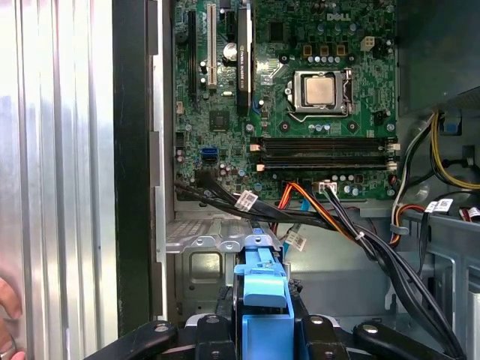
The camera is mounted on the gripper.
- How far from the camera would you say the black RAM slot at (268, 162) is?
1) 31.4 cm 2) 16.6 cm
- 1) 31.4 cm
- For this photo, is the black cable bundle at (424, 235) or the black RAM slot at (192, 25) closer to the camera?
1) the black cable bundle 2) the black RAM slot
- 1) the black cable bundle
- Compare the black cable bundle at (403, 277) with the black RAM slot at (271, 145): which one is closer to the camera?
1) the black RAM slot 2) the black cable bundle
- 2) the black cable bundle
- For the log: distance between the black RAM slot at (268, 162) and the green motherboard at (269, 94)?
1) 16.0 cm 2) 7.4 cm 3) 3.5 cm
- 2) 7.4 cm
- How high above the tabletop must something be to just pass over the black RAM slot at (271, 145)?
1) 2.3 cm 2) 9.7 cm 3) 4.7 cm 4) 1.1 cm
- 1) 2.3 cm
